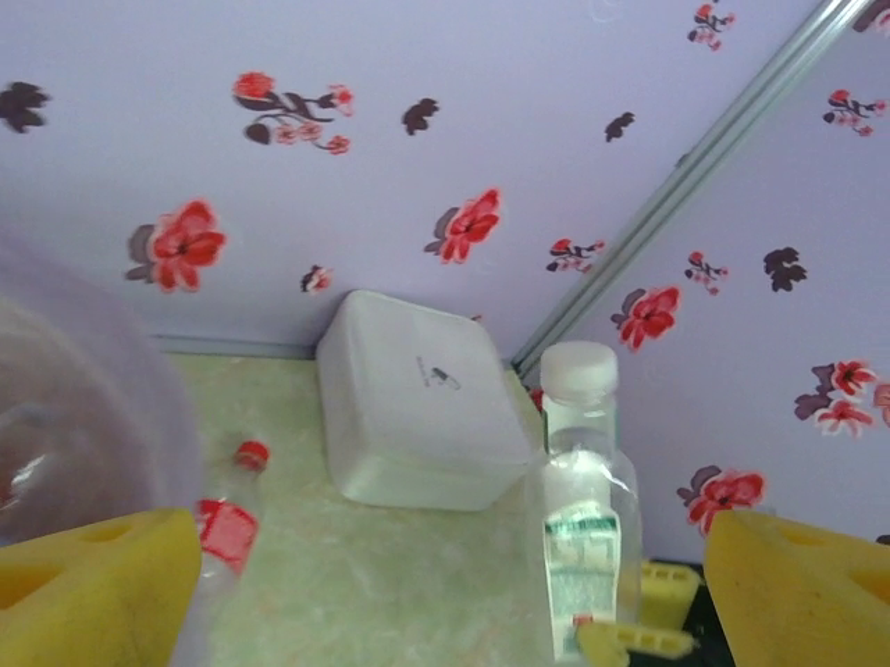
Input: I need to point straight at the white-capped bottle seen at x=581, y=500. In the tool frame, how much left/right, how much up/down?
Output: 2.8 inches right; 6.1 inches down.
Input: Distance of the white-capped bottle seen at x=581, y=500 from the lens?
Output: About 11.8 inches.
